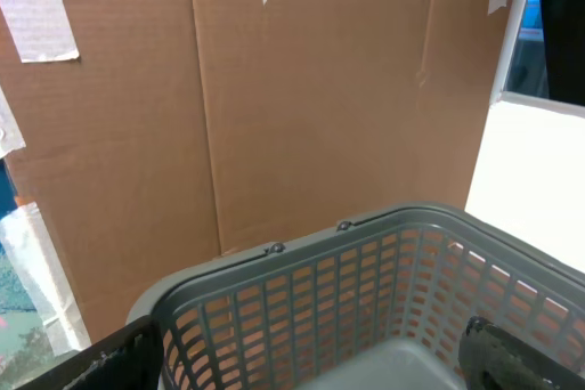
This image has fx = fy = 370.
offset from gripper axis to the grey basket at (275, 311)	left 0.04 metres; down 0.23 metres
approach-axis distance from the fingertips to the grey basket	0.27 metres
